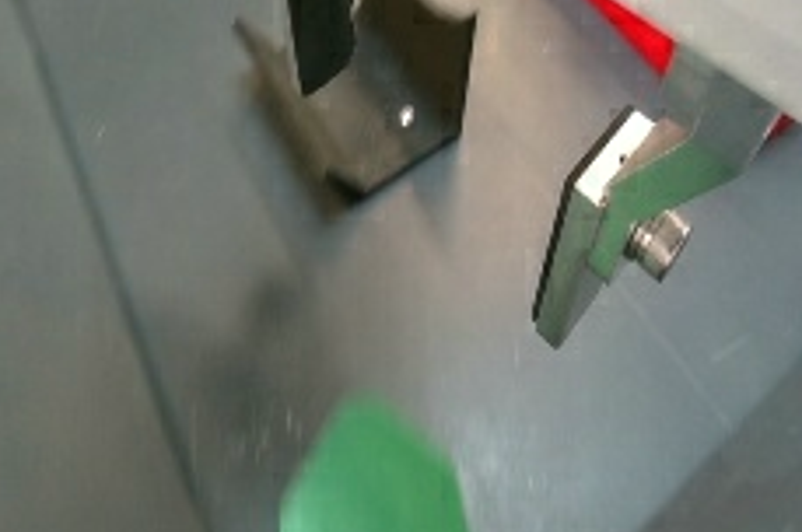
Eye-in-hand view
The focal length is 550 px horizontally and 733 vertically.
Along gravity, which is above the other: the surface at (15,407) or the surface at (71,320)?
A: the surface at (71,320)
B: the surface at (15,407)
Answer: B
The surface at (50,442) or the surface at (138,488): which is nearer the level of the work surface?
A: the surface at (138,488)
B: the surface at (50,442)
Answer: A
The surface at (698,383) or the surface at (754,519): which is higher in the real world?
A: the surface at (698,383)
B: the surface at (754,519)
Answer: B
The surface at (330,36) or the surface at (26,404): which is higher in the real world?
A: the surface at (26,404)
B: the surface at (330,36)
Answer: B
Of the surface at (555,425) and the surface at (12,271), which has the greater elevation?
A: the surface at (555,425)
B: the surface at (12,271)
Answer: B
